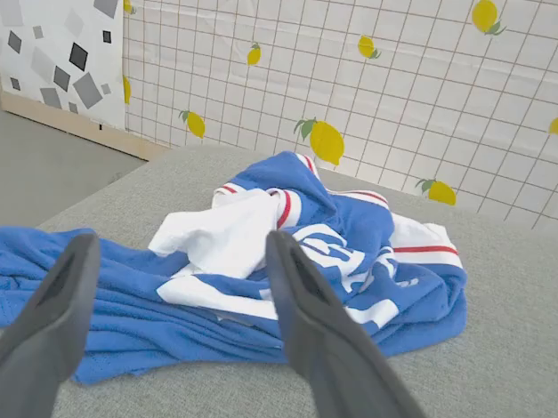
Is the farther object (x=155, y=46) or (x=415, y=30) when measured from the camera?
(x=155, y=46)

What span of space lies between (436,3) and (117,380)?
0.874 m

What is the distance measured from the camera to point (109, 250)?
312mm

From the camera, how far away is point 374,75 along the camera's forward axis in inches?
37.62

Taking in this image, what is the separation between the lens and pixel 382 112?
3.232 feet

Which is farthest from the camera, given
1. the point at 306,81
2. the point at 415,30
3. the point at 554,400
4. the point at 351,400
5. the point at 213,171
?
the point at 306,81

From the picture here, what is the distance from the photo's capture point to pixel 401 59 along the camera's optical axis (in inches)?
36.57

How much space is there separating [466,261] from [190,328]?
255mm

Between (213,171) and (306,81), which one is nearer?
(213,171)

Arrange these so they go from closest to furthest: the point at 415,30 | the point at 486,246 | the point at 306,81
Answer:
the point at 486,246, the point at 415,30, the point at 306,81

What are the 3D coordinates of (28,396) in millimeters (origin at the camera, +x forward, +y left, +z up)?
(62, 39, -30)

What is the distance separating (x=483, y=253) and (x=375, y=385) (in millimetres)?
386

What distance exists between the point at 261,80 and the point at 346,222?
76.2 cm

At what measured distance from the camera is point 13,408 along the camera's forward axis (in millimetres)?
58

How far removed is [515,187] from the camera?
3.177 ft

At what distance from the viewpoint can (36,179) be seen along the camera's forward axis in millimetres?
1078

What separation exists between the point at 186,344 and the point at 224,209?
0.093 meters

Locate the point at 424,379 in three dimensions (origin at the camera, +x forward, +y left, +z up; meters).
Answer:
(0.282, -0.083, -0.101)

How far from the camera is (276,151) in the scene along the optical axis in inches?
42.77

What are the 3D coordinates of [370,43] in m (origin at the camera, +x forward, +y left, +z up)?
(0.932, -0.174, 0.330)

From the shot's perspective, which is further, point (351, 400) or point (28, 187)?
point (28, 187)

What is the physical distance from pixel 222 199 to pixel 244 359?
13.3 centimetres

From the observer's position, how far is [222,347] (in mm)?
253
